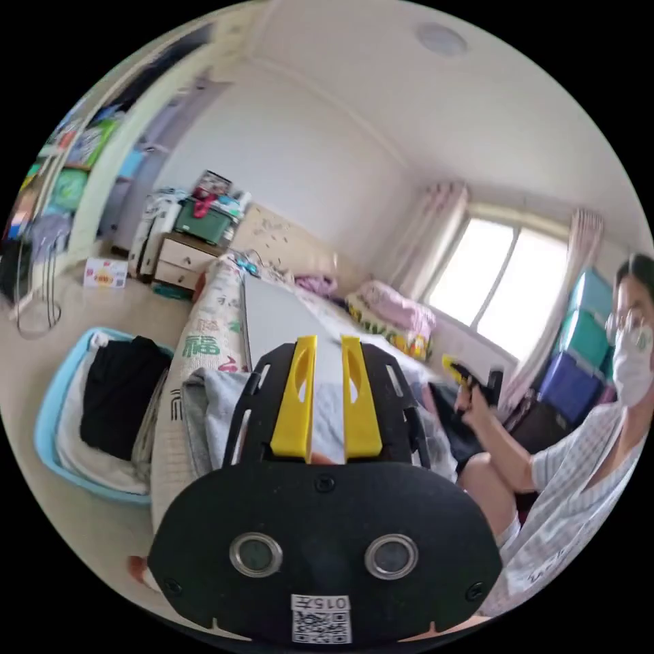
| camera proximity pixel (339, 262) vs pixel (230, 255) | Pixel (230, 255). |
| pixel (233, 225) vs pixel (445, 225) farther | Pixel (445, 225). |
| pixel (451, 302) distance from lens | 2.52 metres. |
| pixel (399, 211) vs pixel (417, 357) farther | Pixel (399, 211). |
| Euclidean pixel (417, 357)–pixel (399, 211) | 2.79 metres. |
